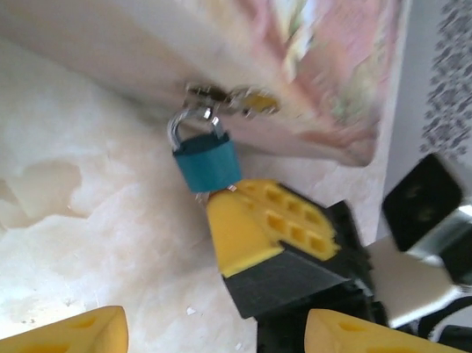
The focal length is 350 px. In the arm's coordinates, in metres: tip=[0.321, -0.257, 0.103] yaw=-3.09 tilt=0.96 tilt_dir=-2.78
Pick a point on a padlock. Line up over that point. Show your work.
Padlock: pixel (206, 161)
Going straight down, the gripper lands at: (48, 254)
Gap right in the picture: about 0.041 m
Gap up in the picture: about 0.040 m
Picture right, in the arm's axes = (cos(yaw), sin(yaw)) = (cos(-3.09), sin(-3.09)) = (-0.999, -0.052)
Picture up, in the arm's axes = (-sin(yaw), cos(yaw)) = (0.052, -0.999)
Move = gap right * picture right + gap up * picture up = 0.041 * (-0.999, -0.052) + 0.040 * (0.052, -0.999) = (-0.039, -0.042) m
Target = tip + move = (0.321, -0.257) + (-0.039, -0.042) = (0.282, -0.299) m
Length of the move = sqrt((-0.039)^2 + (-0.042)^2) = 0.057 m
Lined up before the move (within 0.02 m)? 0.057 >= 0.02, so no
